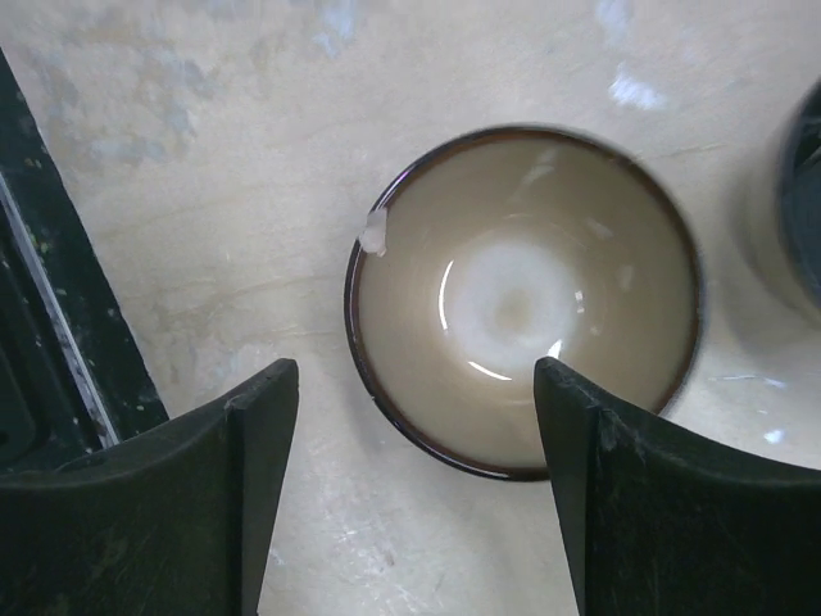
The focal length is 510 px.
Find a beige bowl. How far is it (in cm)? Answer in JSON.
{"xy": [534, 247], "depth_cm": 20.1}
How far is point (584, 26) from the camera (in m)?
0.219
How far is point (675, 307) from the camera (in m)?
0.159
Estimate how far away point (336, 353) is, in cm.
22.0
